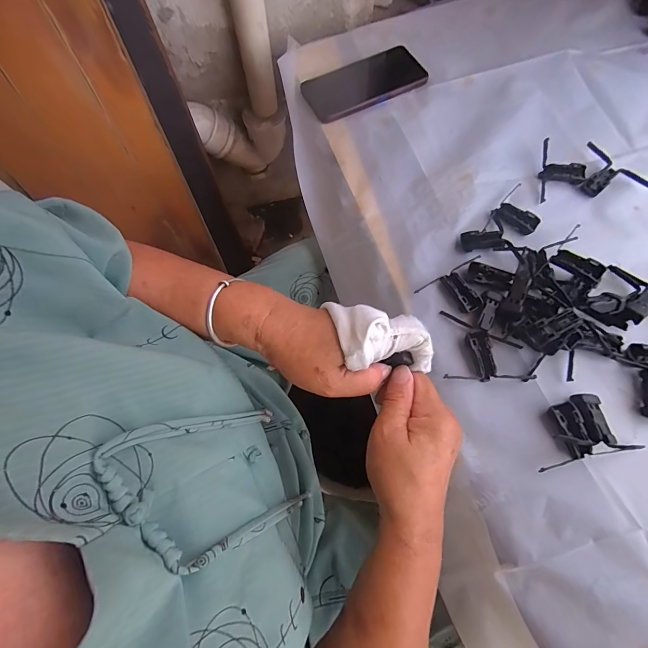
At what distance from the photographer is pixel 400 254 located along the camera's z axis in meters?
0.389

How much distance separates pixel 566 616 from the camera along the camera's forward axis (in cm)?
27.0

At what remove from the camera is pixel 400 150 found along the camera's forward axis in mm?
452

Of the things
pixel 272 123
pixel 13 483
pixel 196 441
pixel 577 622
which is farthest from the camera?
pixel 272 123

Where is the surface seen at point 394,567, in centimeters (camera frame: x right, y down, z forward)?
(4.5, 15.8, 22.9)

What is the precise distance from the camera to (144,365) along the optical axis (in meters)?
0.219

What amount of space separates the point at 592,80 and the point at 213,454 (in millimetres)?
640

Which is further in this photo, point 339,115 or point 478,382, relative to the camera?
point 339,115

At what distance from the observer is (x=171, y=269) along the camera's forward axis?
0.963 ft

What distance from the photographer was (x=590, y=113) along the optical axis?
452 mm

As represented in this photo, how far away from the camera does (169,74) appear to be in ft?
1.790

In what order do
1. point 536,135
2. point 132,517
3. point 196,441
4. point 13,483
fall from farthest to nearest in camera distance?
point 536,135 > point 196,441 > point 132,517 > point 13,483

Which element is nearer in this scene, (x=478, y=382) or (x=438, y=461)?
(x=438, y=461)

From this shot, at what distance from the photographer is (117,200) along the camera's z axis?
25.18 inches

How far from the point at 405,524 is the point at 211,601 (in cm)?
12.2

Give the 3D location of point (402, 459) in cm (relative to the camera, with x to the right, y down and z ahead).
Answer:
(5.3, 9.1, 23.8)

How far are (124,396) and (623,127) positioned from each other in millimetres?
616

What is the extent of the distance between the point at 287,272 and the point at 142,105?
1.142 feet

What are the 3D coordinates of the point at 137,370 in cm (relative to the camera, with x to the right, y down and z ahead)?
(-11.4, 2.8, 21.6)

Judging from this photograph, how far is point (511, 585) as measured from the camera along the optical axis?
287 mm

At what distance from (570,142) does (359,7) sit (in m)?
0.412

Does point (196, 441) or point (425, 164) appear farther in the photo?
point (425, 164)

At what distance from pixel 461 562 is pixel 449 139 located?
464mm
